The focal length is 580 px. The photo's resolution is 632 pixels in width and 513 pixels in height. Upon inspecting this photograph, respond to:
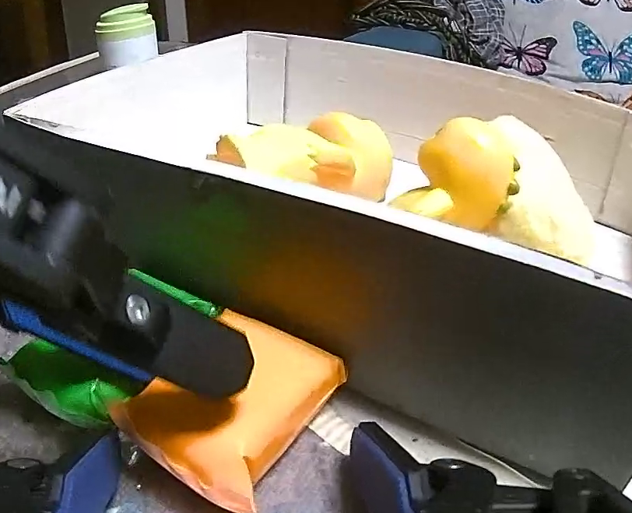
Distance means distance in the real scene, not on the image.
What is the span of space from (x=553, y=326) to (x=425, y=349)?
4.0cm

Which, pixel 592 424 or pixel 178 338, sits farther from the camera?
pixel 592 424

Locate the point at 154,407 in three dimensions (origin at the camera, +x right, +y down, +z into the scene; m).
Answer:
(-0.045, 0.042, 0.153)

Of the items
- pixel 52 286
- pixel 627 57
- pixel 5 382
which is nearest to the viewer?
pixel 52 286

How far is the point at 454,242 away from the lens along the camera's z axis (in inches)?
5.68

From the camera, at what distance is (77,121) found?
0.27 m

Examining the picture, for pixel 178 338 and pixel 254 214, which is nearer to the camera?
pixel 178 338

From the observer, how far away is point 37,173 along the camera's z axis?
76mm

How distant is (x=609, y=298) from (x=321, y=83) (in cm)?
26.8

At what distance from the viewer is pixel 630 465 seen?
14.3 cm

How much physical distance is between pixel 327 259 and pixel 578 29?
1.57 m

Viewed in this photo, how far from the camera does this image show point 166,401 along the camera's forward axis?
0.15 meters

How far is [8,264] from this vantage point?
73 millimetres

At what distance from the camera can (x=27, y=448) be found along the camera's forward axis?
16.6 cm

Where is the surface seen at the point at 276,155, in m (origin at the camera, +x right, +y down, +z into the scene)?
(-0.016, -0.042, 0.237)

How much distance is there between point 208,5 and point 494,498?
2.61 m

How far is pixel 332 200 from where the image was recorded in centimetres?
16.0

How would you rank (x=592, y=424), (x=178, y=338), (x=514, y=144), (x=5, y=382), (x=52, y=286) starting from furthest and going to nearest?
(x=514, y=144) → (x=5, y=382) → (x=592, y=424) → (x=178, y=338) → (x=52, y=286)

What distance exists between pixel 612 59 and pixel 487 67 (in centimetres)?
36.3

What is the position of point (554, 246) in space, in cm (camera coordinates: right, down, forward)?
(9.1, -0.5, 20.7)

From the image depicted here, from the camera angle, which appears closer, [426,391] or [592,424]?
[592,424]

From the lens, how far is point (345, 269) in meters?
0.17

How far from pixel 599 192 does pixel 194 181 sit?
228mm
